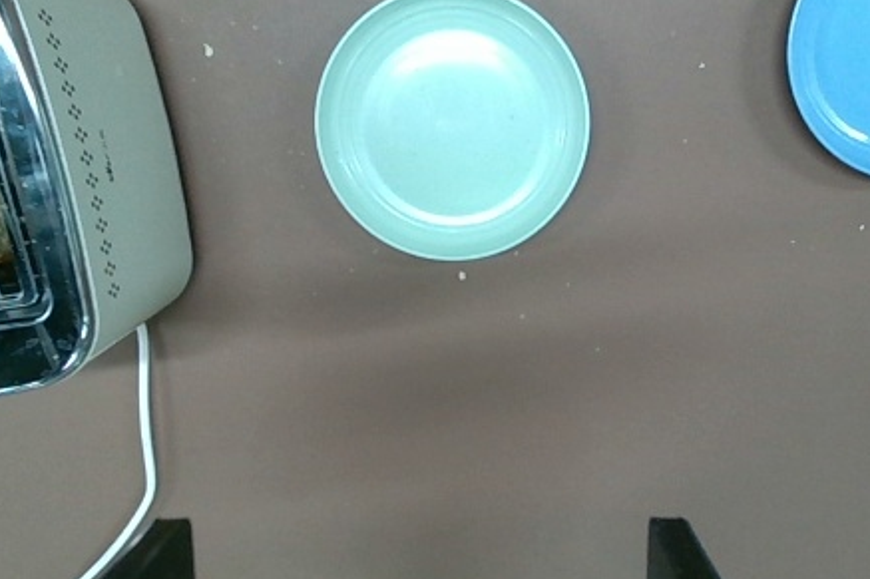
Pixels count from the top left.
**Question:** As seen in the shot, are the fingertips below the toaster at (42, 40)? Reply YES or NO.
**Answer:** YES.

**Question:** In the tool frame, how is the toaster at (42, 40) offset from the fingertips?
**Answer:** Go 8.8 in to the left, 5.9 in up and 10.4 in forward.

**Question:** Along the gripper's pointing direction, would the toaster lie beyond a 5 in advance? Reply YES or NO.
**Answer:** YES

